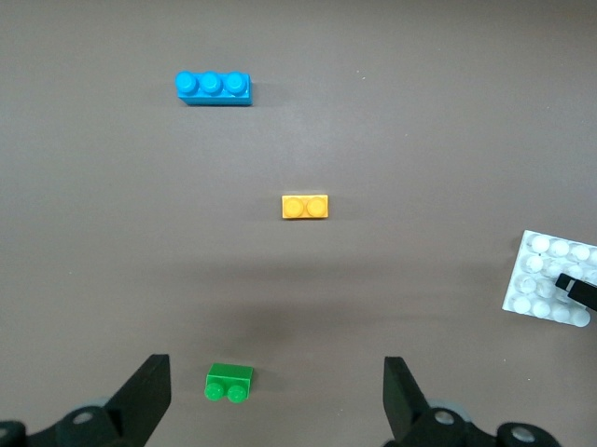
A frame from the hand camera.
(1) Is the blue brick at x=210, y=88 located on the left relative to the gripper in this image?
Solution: yes
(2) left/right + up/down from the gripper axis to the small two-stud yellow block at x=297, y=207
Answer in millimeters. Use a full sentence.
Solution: It's 4 millimeters to the right and 61 millimeters up in the gripper's frame.
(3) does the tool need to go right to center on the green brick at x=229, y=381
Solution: no
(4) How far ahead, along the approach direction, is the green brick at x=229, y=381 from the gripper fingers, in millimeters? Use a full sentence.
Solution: The along-axis distance from the fingertips to the green brick at x=229, y=381 works out to 337 millimeters.
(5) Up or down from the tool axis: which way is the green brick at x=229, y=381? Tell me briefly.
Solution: Go down.
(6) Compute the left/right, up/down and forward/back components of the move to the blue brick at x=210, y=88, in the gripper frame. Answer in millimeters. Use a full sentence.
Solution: Move the gripper 108 millimeters to the left, 216 millimeters up and 321 millimeters forward.
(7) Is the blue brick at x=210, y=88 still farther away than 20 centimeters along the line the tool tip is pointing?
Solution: yes
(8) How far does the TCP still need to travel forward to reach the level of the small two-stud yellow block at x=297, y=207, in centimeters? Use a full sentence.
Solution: For the fingertips to be even with the small two-stud yellow block at x=297, y=207, the arm must advance 33.5 centimeters.
